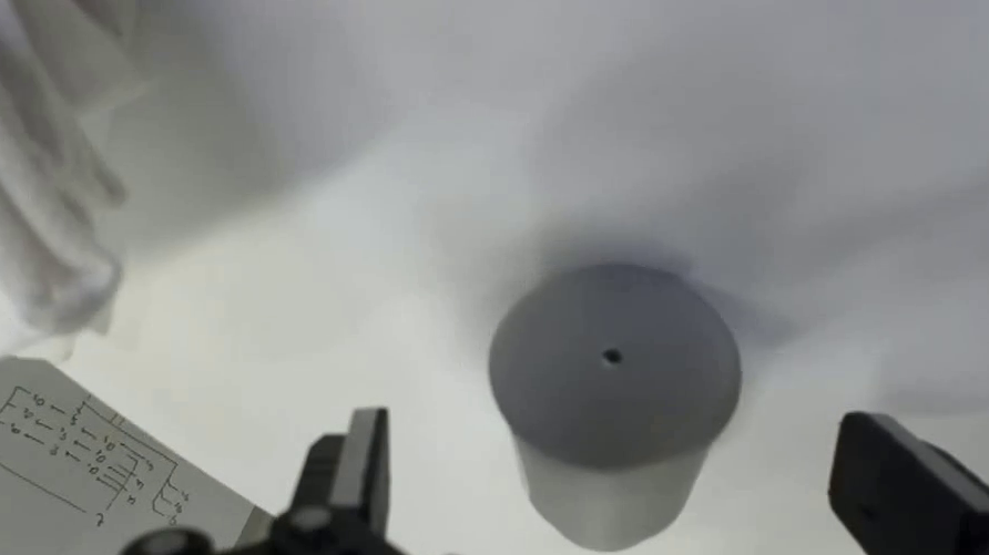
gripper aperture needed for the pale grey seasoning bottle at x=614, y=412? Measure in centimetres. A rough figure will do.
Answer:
About 4 centimetres
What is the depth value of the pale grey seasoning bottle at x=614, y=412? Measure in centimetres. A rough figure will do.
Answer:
About 15 centimetres
